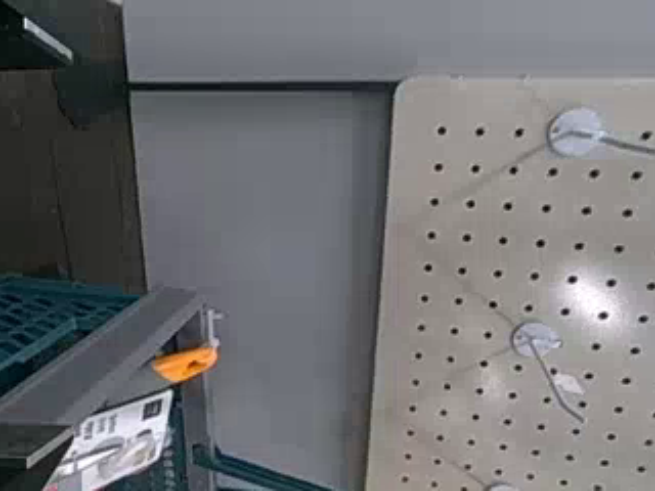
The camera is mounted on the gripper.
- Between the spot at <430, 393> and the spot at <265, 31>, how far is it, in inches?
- Estimated: 14.4 inches.
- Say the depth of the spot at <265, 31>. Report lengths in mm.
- About 386 millimeters.
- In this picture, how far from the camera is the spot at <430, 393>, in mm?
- 428 millimeters or so.
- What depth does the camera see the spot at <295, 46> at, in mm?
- That's 385 millimeters.
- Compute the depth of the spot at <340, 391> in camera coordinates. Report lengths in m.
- Depth: 0.477 meters.
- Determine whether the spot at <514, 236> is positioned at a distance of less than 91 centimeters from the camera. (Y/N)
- Y
